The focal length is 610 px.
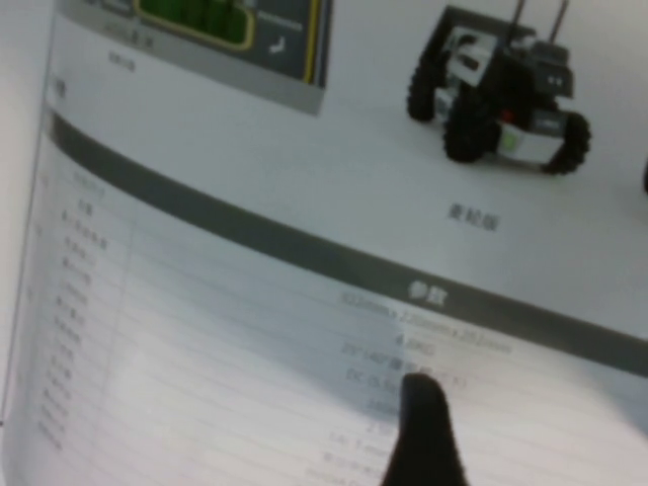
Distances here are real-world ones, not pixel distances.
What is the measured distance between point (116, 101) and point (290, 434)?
0.268 feet

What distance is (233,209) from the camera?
0.415 ft

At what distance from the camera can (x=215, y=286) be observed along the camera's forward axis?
0.133m

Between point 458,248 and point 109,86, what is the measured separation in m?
0.081

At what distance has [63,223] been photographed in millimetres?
149

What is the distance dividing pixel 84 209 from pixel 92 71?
31 mm

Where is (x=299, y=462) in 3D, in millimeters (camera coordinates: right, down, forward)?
(-5, 46, 138)

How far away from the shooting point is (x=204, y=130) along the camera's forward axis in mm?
125

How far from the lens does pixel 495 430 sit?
0.126 m

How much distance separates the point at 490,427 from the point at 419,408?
0.035 metres

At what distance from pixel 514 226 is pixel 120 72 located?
0.086 meters

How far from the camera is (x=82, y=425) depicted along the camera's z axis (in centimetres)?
15.7

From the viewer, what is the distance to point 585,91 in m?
0.106

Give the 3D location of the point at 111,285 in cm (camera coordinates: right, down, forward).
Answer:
(-4.9, 0.7, 14.3)

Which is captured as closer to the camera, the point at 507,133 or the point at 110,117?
the point at 507,133

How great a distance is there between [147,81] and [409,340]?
76 mm

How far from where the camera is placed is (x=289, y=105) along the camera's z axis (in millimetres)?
118

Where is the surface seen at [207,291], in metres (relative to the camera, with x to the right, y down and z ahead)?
(-0.025, 0.008, 0.134)

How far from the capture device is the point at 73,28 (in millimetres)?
138

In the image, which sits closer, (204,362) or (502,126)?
(502,126)
